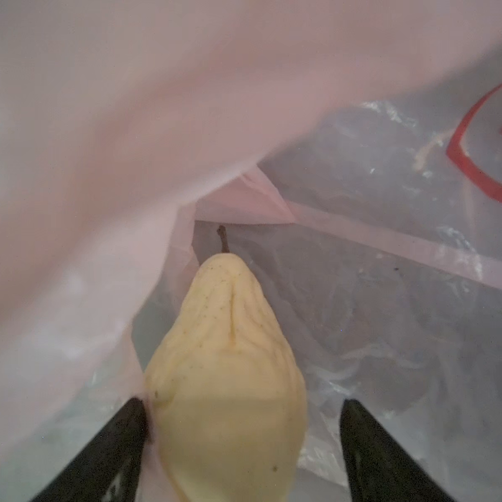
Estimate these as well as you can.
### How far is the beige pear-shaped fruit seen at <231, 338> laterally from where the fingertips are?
left 0.2 inches

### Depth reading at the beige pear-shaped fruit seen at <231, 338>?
~3.4 inches

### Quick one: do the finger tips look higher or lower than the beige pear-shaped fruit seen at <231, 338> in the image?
lower

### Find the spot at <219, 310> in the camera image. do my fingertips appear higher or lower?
lower

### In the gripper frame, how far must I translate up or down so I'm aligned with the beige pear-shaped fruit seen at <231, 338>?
up 1.1 inches

